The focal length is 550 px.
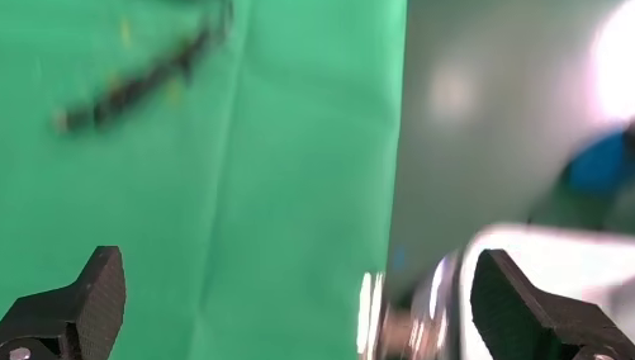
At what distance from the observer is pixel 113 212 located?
0.438m

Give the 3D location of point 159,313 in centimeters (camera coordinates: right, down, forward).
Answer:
(-12.3, 10.4, 41.1)

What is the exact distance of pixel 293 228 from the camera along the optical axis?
18.24 inches

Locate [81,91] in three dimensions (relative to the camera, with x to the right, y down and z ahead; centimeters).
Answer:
(-21.0, -7.8, 48.1)

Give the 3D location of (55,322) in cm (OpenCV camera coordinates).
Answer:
(-5.6, 3.0, 11.1)

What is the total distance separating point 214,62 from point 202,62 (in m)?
0.012

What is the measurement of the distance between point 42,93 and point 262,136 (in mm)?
198

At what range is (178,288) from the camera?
0.422m

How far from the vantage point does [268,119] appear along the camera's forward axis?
50.5 cm

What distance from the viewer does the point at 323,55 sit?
0.548 metres

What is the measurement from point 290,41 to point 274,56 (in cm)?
2.5

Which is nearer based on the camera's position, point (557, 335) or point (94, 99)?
point (557, 335)

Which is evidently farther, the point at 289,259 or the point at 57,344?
the point at 289,259

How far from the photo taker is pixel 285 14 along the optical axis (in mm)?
563

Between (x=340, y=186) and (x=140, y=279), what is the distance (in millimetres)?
187

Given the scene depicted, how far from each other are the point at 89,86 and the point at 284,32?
0.193 m

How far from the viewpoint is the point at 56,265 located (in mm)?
410

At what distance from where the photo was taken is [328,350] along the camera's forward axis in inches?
16.76

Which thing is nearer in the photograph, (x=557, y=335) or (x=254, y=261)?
(x=557, y=335)

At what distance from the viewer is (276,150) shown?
19.40 inches

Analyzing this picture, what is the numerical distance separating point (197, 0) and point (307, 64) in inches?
4.99
